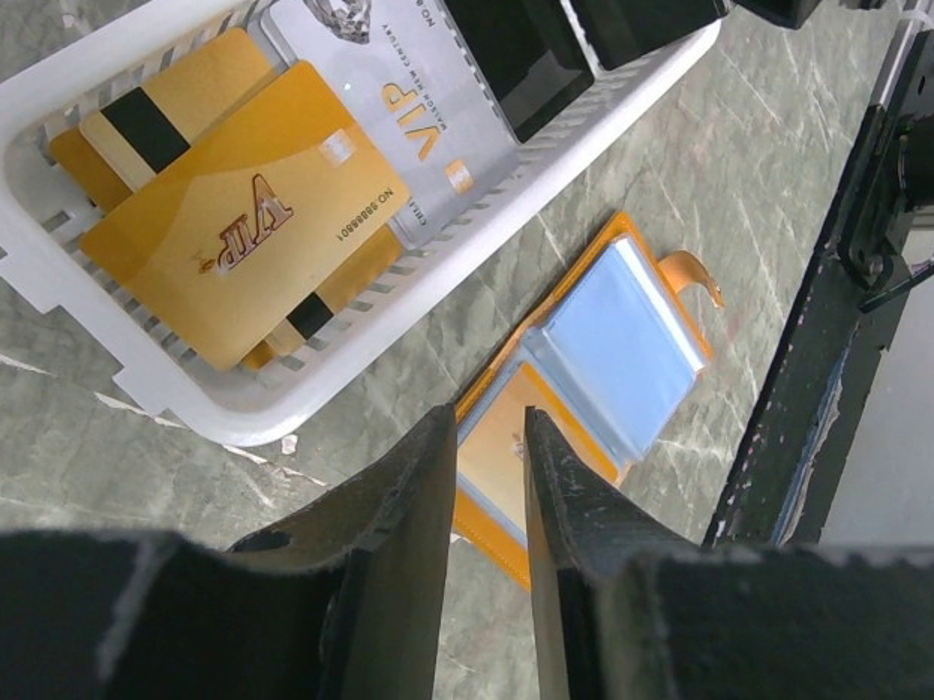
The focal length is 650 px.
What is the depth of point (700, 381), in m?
0.365
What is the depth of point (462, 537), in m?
0.278
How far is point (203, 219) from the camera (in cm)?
18.7
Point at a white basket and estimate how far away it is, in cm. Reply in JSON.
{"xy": [11, 159], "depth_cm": 15.1}
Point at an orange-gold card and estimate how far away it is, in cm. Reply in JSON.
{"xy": [228, 239], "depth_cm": 19.1}
